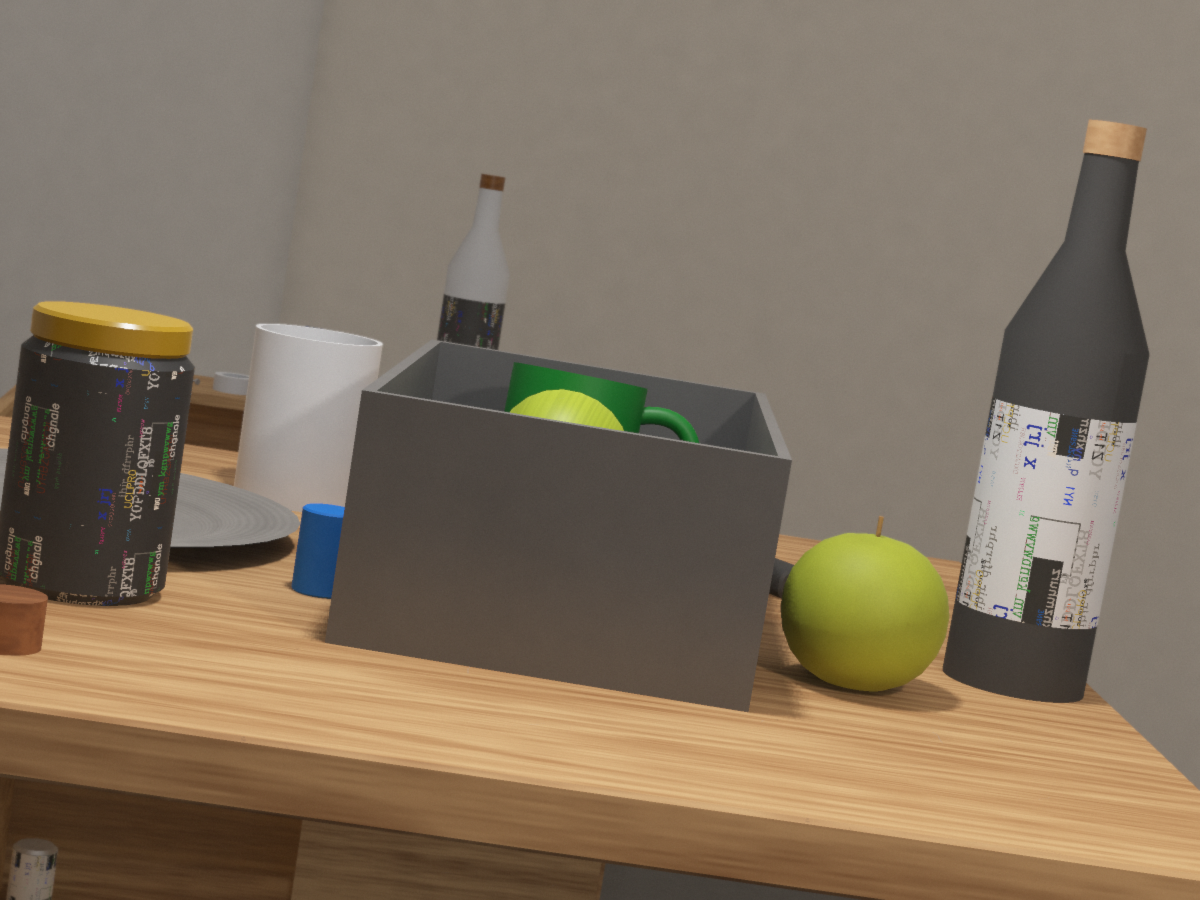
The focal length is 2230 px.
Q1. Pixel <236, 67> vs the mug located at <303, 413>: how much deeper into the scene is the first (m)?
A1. ~3.471m

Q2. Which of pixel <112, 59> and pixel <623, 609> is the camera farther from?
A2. Pixel <112, 59>

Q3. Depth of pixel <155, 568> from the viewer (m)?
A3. ~1.054m

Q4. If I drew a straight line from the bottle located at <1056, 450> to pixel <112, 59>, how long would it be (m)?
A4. ~3.727m

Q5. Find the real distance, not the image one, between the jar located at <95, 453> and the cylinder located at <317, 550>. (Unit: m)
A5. ~0.147m

